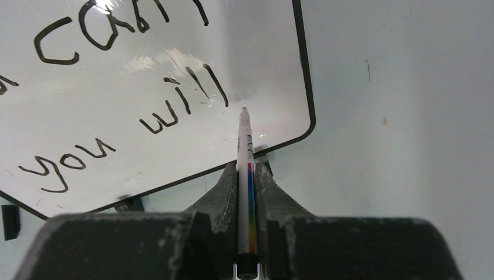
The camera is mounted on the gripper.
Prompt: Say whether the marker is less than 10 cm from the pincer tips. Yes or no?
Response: yes

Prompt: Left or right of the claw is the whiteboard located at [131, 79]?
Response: left

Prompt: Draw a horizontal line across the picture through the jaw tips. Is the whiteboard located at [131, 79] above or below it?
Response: above

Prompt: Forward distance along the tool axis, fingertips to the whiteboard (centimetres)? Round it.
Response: 7

